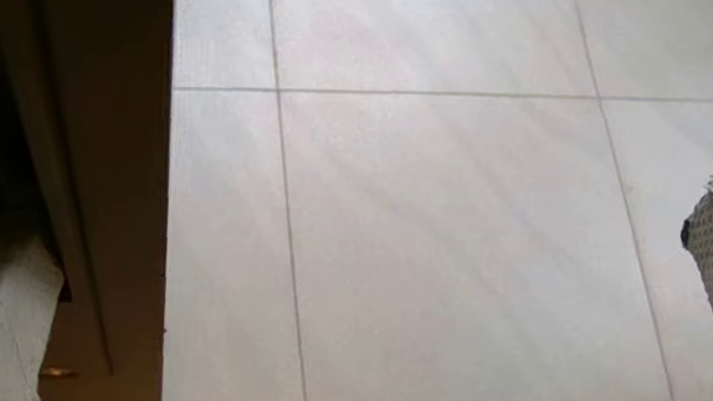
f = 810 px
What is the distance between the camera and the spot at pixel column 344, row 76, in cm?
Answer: 139.1 centimetres from the camera.
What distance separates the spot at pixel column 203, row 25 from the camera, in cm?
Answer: Roughly 136.5 centimetres.
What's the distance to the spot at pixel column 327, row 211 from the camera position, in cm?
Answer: It's roughly 128.8 centimetres from the lens.
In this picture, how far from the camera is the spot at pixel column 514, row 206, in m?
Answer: Approximately 1.364 metres.
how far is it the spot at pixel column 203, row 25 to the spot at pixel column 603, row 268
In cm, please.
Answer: Best guess: 78.1 centimetres.
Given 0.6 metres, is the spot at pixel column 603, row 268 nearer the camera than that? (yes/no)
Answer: no
